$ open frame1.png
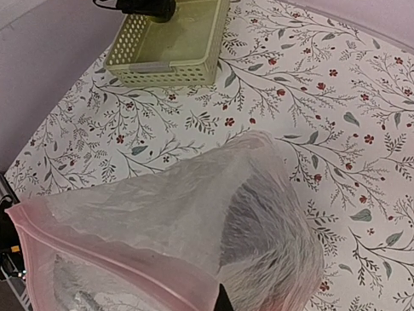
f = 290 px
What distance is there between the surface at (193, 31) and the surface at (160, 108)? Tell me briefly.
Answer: Roughly 7.9 in in a straight line.
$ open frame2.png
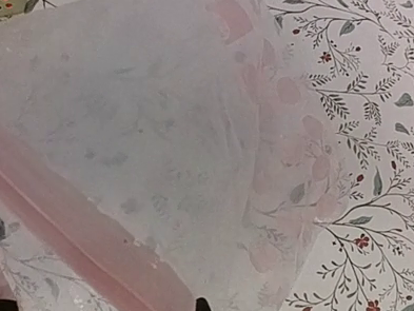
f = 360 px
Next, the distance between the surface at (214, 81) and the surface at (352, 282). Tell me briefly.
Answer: Roughly 10.2 in in a straight line.
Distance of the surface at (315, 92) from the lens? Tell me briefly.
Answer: About 15.4 in from the camera.
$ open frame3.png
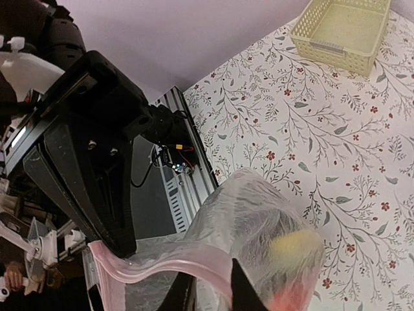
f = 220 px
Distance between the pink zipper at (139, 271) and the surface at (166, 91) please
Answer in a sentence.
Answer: I get 27.6 in.
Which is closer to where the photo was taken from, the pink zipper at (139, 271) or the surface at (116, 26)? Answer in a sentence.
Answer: It looks like the pink zipper at (139, 271) is nearer.
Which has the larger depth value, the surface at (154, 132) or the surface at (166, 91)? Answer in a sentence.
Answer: The surface at (166, 91) is more distant.
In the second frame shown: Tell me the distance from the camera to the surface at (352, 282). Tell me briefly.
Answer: Looks like 13.5 in.
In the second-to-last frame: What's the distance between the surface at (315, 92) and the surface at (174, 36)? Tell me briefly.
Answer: Roughly 6.7 in.
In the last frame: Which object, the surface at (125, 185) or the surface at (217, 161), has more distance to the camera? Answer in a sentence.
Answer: It would be the surface at (217, 161).
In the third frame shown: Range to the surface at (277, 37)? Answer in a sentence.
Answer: Its depth is about 22.6 in.
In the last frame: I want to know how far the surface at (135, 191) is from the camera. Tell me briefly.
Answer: About 24.7 in from the camera.
